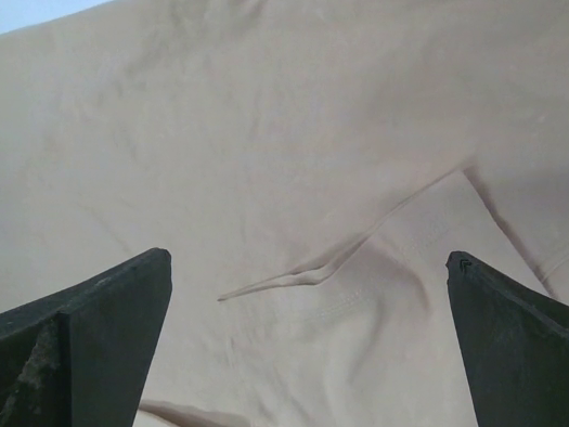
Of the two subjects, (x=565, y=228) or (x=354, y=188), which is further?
(x=354, y=188)

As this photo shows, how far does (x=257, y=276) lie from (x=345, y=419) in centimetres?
9.6

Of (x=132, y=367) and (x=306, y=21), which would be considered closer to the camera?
(x=132, y=367)

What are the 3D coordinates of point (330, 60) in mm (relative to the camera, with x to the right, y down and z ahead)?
(23, -78, 236)

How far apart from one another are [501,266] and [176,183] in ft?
0.62

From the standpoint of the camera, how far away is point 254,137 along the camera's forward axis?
0.26 meters

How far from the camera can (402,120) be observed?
22.6 cm

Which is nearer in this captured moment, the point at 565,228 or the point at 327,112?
the point at 565,228

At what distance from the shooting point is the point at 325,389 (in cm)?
27.1

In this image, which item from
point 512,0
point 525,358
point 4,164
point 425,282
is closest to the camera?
point 525,358

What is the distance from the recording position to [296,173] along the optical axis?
255 millimetres

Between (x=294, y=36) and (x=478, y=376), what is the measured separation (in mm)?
189

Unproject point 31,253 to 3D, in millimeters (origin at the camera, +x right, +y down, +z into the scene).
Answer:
(-181, 28, 354)

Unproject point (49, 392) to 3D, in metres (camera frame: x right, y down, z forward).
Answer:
(-0.042, 0.032, 0.089)

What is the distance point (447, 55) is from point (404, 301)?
12.4 centimetres

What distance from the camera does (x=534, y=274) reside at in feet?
0.69

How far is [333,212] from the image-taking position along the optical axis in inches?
9.84

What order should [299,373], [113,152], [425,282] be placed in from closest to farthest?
[425,282]
[299,373]
[113,152]

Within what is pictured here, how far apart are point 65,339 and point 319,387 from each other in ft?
0.67

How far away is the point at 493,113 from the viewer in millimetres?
208

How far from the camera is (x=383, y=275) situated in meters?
0.24

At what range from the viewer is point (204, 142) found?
0.28m

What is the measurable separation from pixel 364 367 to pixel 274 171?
0.12 metres
